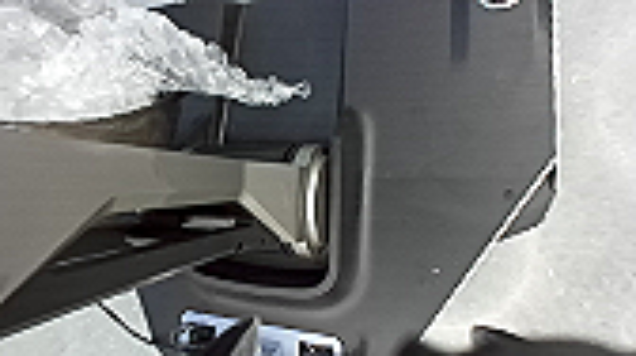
Quick one: depth of point 592,320? Answer in a sentence.
Answer:
The depth is 57.0 centimetres.
Quick one: depth of point 77,195? Answer in a sentence.
Answer:
The depth is 14.2 centimetres.
Quick one: depth of point 384,202? Answer in a sentence.
Answer:
The depth is 38.1 centimetres.
Quick one: depth of point 297,130? Answer in a sentence.
Answer:
The depth is 44.8 centimetres.
Quick one: depth of point 335,225? Answer in a sentence.
Answer:
The depth is 36.2 centimetres.
Quick one: depth of point 353,210? Answer in a sentence.
Answer:
The depth is 37.9 centimetres.
Estimate the real-world distance between point 77,195 and point 414,304. Tell me briefly.
Answer:
Best guess: 32.1 centimetres.
What's the depth to point 414,304? Tell me briefly.
Answer:
Maybe 35.8 centimetres.
